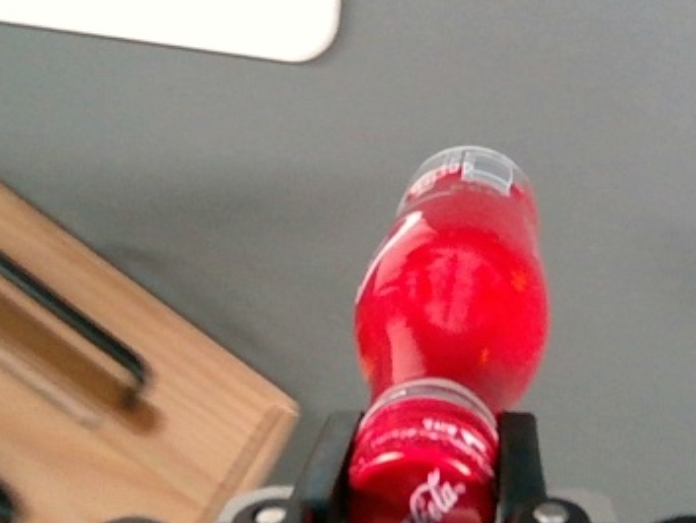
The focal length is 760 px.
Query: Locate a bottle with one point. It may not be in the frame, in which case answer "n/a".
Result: [450, 285]
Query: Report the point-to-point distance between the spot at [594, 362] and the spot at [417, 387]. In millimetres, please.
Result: Roughly 499 mm in a straight line.
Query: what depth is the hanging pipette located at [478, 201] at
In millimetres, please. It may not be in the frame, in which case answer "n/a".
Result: n/a
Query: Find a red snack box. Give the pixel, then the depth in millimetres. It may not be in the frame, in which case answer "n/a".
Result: n/a
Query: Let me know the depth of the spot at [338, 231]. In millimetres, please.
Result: Roughly 603 mm from the viewpoint.
